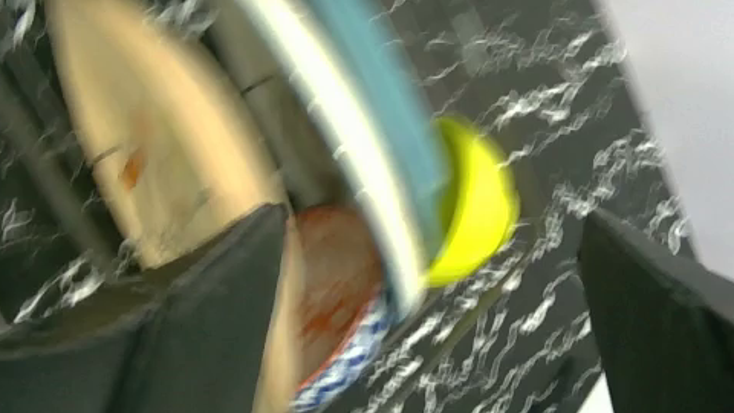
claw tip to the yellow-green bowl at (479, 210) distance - 205 millimetres
